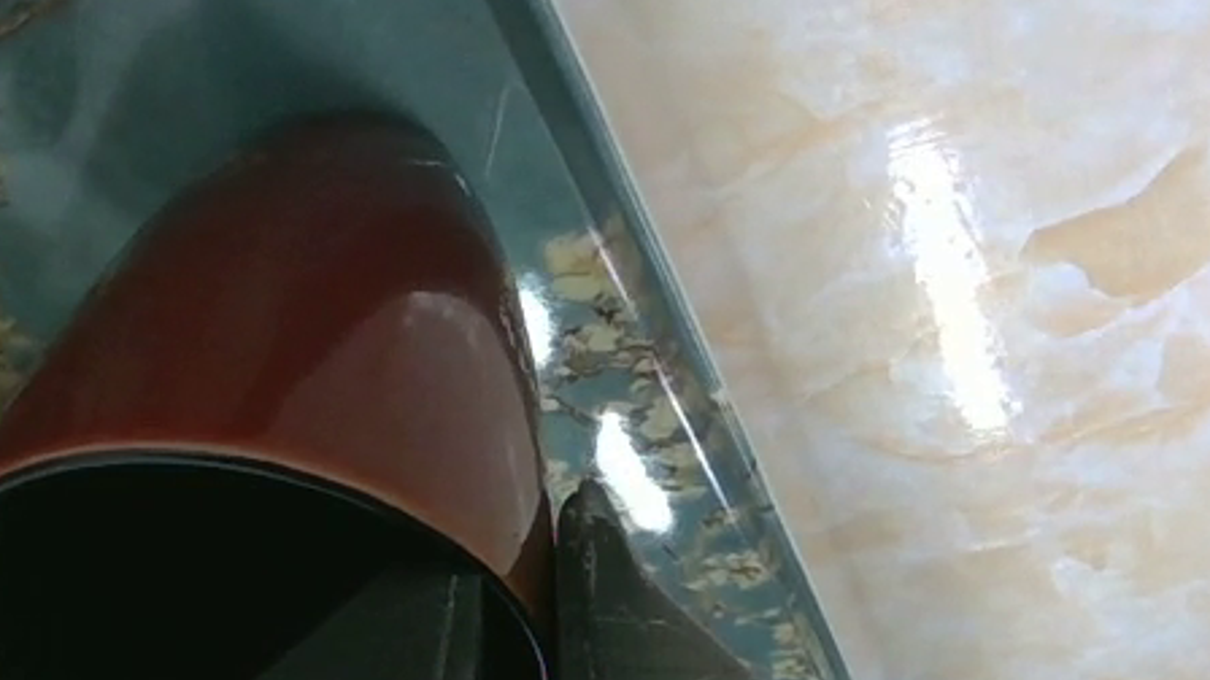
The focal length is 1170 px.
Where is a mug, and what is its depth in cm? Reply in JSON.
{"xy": [266, 438], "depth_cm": 10.3}
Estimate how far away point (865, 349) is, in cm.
21.8
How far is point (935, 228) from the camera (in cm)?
19.5
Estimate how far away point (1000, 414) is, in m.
0.231
